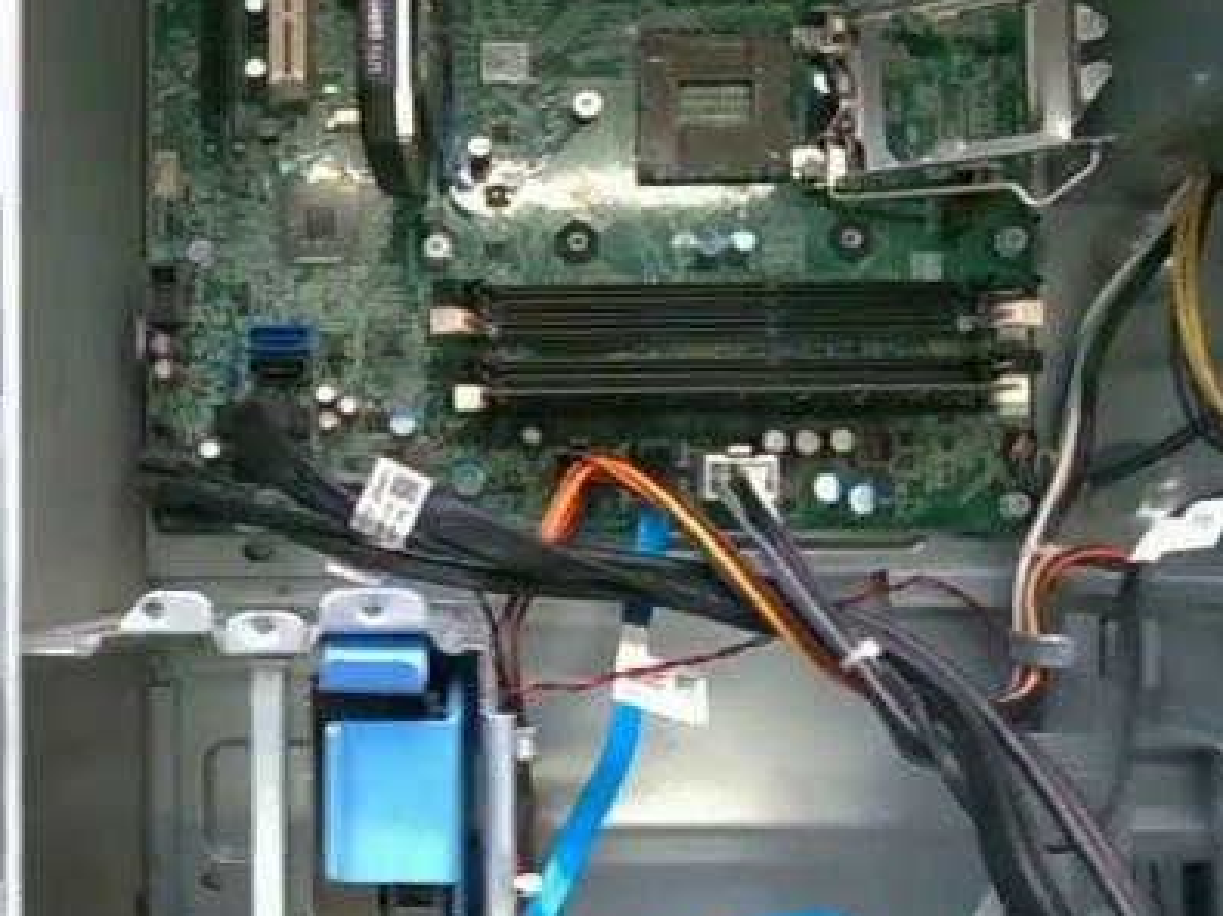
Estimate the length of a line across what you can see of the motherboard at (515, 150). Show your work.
Physical span ~ 22.1 cm
Edges: (153, 150), (976, 150)
Span in the image = 976 - 153 = 823 px
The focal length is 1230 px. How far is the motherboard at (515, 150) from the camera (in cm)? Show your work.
Depth = focal length * physical span / span in the image = 1230 * 22.1 / 823 = 33.0 cm
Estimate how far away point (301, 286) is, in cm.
34.2
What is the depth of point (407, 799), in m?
0.199
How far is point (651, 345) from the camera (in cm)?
33.1
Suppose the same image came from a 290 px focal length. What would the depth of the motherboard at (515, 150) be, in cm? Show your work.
Depth = focal length * physical span / span in the image = 290 * 22.1 / 823 = 7.8 cm
